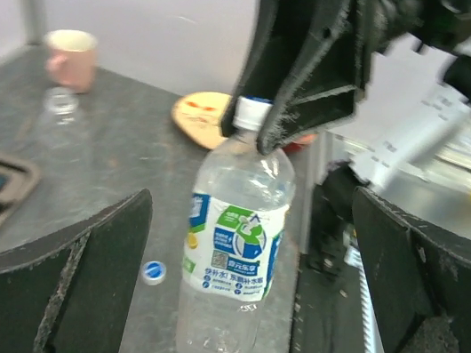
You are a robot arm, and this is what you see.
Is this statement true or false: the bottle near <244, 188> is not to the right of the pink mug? False
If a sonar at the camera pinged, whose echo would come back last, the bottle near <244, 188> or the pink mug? The pink mug
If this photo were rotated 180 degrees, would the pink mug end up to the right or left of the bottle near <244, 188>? Right
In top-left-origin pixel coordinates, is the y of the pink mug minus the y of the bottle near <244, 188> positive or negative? Negative
